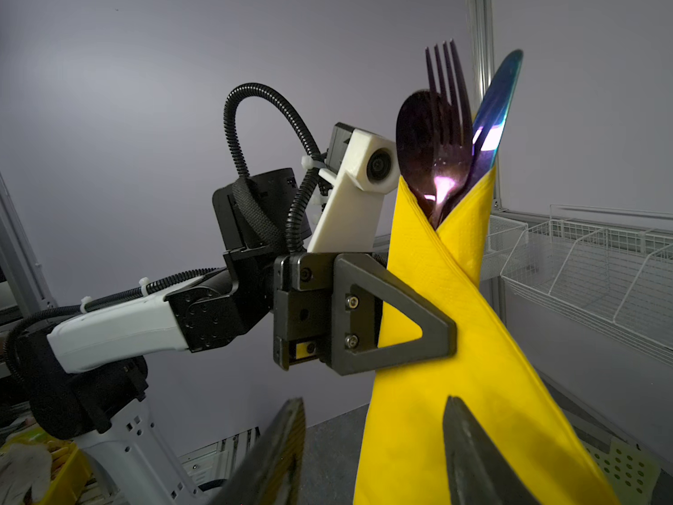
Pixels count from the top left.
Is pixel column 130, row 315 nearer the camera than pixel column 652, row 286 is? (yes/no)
yes

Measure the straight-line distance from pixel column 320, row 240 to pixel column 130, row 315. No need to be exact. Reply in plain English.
Around 25cm.

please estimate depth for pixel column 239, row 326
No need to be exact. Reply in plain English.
Its depth is about 27cm.

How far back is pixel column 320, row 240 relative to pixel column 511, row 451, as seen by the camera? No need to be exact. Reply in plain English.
My estimate is 8cm.

